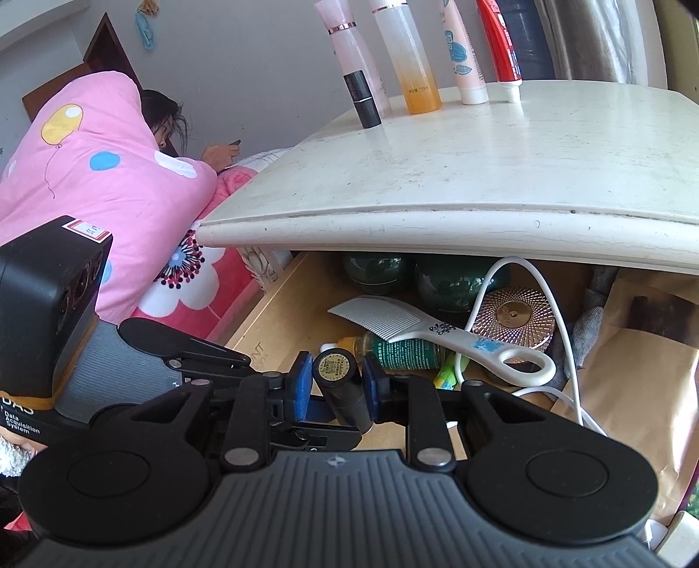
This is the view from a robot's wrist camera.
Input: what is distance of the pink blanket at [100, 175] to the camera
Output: approximately 41.0 cm
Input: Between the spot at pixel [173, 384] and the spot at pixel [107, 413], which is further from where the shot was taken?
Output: the spot at pixel [173, 384]
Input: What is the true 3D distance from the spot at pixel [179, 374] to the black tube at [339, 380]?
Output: approximately 8.7 cm
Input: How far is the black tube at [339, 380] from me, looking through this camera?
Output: approximately 12.4 cm
